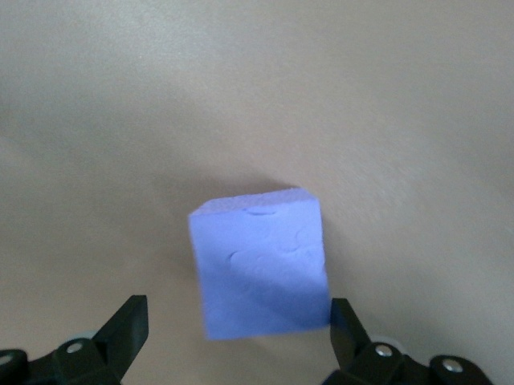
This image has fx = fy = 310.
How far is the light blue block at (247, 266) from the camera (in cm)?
13.0
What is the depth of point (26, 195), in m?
0.194
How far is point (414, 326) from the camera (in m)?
0.199
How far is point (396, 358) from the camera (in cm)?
10.0
